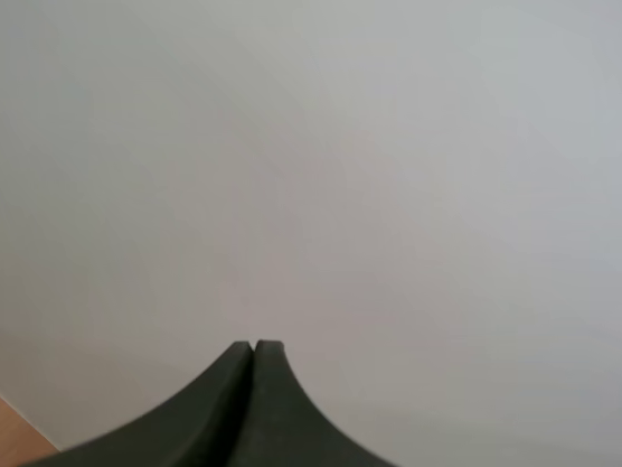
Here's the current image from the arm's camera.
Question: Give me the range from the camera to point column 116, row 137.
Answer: About 42.1 cm.

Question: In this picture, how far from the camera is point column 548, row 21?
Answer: About 31.2 cm.

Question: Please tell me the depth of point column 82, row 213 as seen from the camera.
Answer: About 45.4 cm.

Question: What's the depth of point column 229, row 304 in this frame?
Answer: About 44.1 cm.

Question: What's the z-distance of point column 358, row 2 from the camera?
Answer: About 33.9 cm.

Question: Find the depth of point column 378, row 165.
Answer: About 36.8 cm.

